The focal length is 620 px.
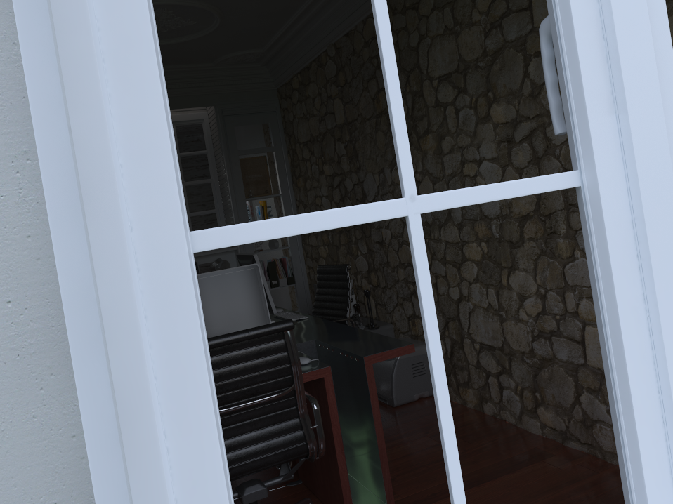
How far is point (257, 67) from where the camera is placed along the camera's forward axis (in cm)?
621

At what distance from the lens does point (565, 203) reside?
300cm

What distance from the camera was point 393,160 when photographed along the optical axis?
4479mm

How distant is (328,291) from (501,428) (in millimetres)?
1577

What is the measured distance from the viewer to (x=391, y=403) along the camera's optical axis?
14.4 feet

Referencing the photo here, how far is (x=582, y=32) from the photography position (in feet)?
2.71

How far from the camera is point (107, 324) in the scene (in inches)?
23.0

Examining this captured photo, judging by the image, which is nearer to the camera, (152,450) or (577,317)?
(152,450)

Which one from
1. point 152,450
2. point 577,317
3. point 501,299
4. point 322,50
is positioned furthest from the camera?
point 322,50

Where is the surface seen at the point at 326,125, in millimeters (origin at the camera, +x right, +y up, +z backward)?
(-91, 1130, -5489)

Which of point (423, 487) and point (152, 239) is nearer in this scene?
point (152, 239)

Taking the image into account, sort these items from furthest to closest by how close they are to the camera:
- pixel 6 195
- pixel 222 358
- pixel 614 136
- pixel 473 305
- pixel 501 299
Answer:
1. pixel 473 305
2. pixel 501 299
3. pixel 222 358
4. pixel 614 136
5. pixel 6 195

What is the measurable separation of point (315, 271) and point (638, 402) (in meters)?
5.57

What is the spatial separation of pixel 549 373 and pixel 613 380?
103 inches

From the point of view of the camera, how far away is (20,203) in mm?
675

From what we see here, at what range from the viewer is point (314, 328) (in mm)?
3782

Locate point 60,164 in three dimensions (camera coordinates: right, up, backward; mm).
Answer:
(-252, 80, -566)

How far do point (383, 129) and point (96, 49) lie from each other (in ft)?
13.3

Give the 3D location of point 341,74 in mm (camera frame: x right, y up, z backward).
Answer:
(43, 1453, -5004)

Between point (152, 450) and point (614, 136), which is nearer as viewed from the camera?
point (152, 450)

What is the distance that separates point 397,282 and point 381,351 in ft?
6.18

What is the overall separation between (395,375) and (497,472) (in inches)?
50.6

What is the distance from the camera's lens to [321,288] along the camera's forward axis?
474cm
